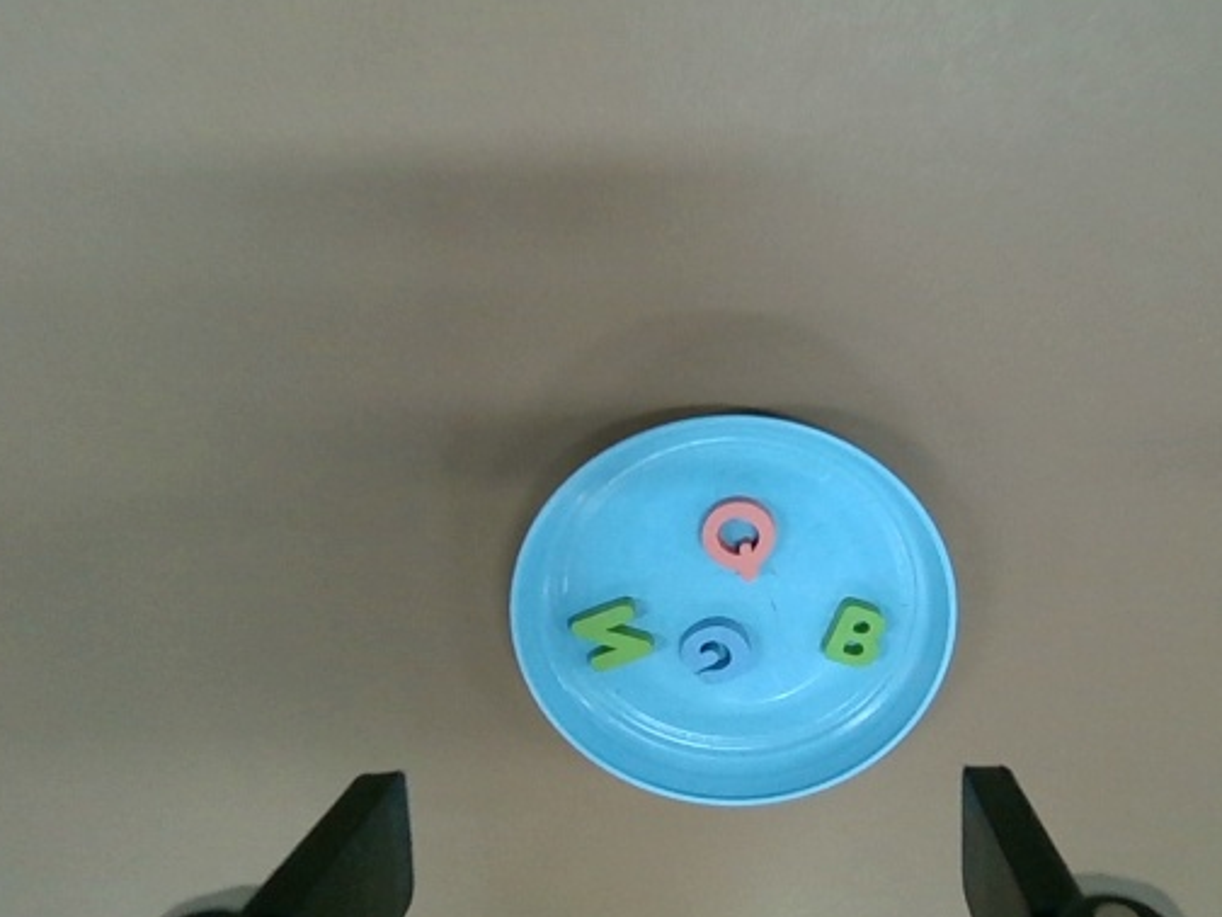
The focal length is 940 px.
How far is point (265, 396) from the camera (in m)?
0.406
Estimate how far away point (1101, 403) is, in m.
0.407
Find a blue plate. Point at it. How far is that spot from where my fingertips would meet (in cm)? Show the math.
Where the fingertips would meet: at (685, 784), depth ≈ 16.4 cm
Blue plate: at (733, 590), depth ≈ 43.5 cm
Forward = object depth - fingertip depth = 43.5 - 16.4 = 27.1 cm
Right of the fingertips ≈ 0.4 cm
Down from the fingertips ≈ 0.9 cm
Straight-line distance = sqrt(forward^2 + right^2 + down^2) = sqrt(27.1^2 + 0.4^2 + 0.9^2) = 27.1 cm
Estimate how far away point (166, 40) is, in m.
0.357
